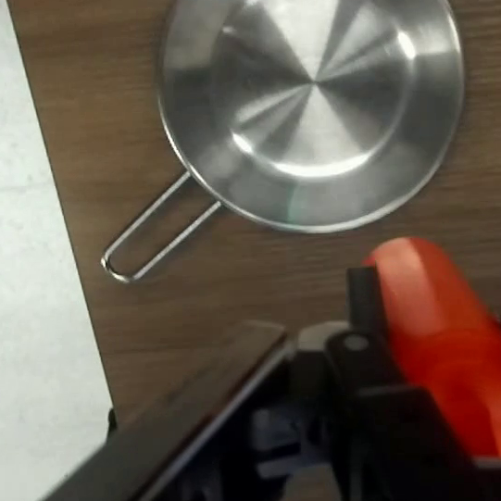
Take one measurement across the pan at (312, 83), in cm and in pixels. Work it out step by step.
True size ~ 13.5 cm
Edges: (157, 81), (442, 160)
Apparent size = sqrt((442 - 157)**2 + (160 - 81)**2) = 296 px
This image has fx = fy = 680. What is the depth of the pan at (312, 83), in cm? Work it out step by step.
Distance from the camera = focal length * true size / apparent size = 680 * 13.5 / 296 = 31.0 cm
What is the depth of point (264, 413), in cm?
10.6
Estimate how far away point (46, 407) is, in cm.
124.6
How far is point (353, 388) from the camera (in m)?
0.107
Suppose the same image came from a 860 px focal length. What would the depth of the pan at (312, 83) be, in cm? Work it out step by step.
Distance from the camera = focal length * true size / apparent size = 860 * 13.5 / 296 = 39.2 cm
